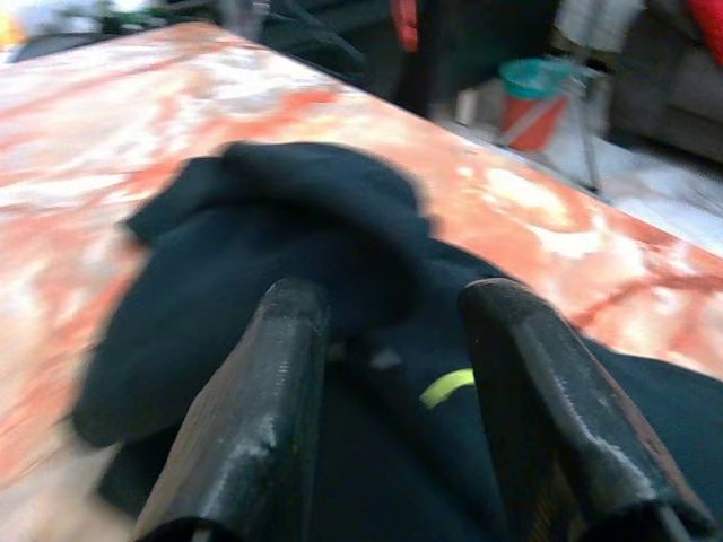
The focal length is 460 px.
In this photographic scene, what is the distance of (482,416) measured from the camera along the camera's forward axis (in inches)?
3.50

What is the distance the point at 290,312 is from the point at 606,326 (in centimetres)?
21.5

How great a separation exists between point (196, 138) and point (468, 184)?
24.5 cm

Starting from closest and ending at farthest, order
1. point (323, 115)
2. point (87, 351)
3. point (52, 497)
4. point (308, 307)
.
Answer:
point (308, 307) → point (52, 497) → point (87, 351) → point (323, 115)

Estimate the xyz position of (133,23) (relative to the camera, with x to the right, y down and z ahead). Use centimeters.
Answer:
(-50.6, -54.3, 100.2)

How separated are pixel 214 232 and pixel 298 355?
7.41 inches

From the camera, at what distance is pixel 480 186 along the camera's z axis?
33.6cm

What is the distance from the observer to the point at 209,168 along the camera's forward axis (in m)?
0.284

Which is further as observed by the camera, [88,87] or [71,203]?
[88,87]

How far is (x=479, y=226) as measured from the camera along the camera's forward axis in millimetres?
302

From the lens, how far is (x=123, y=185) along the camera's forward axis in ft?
1.183

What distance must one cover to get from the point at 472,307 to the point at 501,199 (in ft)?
0.813

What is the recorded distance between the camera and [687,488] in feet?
0.188

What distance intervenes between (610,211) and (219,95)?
387 millimetres

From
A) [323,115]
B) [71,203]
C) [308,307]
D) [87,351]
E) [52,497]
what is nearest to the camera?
[308,307]

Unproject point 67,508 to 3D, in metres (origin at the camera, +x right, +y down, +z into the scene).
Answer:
(-0.121, 0.096, 0.186)

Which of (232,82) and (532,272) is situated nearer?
(532,272)

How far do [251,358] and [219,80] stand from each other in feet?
1.697

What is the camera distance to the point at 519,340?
71 mm

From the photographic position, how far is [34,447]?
8.11 inches

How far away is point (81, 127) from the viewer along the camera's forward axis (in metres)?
0.443

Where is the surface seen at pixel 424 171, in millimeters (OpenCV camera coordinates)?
(45, -77, 355)
